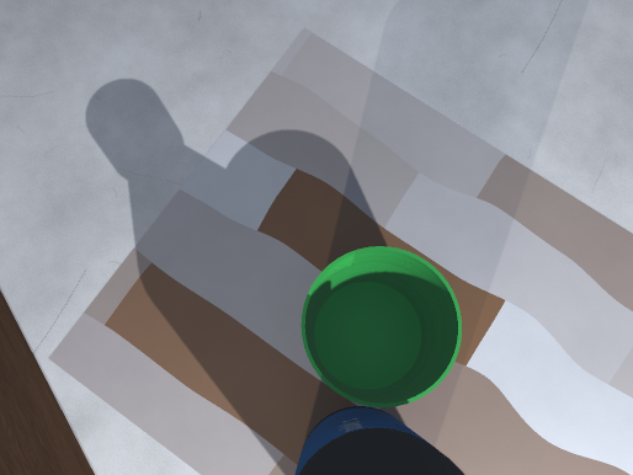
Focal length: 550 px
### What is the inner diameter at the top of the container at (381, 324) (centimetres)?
7

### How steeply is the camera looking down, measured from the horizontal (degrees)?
77

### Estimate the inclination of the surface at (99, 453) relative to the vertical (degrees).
90

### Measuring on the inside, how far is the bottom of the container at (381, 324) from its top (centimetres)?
8

